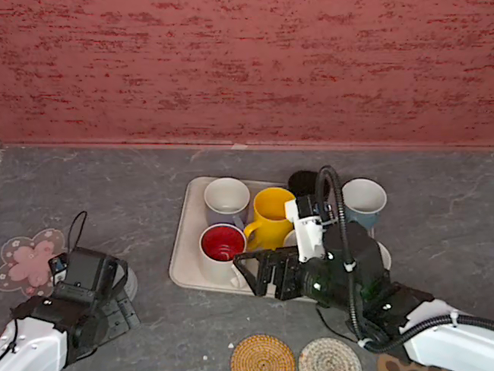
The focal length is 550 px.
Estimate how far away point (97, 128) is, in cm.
123.5
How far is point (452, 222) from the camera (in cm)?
111.8
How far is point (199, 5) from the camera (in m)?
0.991
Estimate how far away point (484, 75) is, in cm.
111.4
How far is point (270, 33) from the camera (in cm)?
103.4
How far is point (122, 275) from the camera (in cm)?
75.4
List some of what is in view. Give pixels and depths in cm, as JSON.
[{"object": "brown woven rattan coaster", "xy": [263, 366], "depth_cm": 91.8}]
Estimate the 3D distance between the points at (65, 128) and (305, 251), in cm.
70.7
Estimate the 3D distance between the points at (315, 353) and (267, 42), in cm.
57.6
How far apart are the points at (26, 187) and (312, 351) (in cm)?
68.5
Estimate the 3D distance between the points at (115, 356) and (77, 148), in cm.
51.7
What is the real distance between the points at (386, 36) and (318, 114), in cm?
22.6
